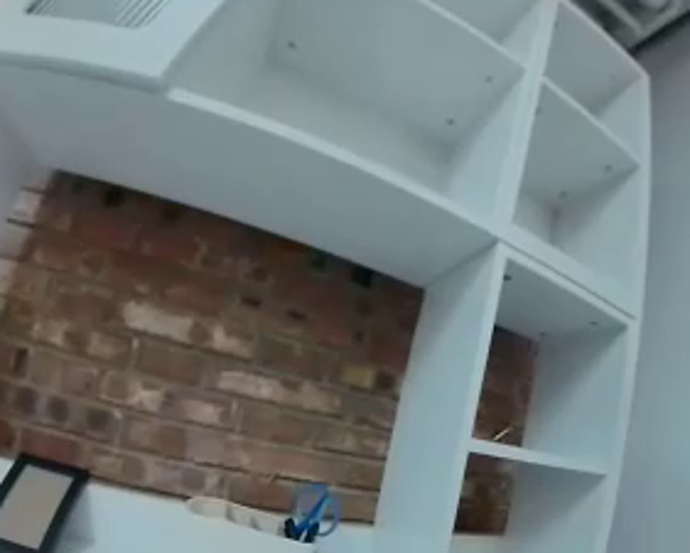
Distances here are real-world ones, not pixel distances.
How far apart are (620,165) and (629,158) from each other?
0.090ft

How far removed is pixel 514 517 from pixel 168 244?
76.4cm

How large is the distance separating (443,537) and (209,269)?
0.540m

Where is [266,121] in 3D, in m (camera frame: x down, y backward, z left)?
(-0.157, -0.405, 0.083)

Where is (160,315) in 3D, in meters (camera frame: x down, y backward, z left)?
(0.049, -0.617, 0.295)

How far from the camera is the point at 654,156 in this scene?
3.105 feet

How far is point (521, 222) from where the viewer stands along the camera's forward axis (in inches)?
29.50

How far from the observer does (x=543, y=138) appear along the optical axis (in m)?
0.636

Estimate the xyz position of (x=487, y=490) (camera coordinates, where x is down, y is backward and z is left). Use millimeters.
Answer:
(419, -615, -266)

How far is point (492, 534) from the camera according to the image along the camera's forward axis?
20.88 inches

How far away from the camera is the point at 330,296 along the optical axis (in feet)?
2.228

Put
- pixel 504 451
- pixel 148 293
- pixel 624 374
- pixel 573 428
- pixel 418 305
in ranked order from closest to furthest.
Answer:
pixel 504 451
pixel 624 374
pixel 573 428
pixel 148 293
pixel 418 305

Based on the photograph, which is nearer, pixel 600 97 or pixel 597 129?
pixel 597 129

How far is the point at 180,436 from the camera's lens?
565 millimetres

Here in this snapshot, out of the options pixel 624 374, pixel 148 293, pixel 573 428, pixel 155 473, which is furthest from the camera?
pixel 148 293

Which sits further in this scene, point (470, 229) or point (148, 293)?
point (148, 293)

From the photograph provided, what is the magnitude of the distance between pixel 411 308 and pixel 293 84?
18.09 inches

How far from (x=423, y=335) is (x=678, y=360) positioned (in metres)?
0.626

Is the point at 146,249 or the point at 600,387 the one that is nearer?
the point at 600,387

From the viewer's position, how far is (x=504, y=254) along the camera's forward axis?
1.409ft

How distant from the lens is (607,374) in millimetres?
461

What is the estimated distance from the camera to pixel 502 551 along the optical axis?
50.3 centimetres

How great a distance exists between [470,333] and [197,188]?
0.419 meters
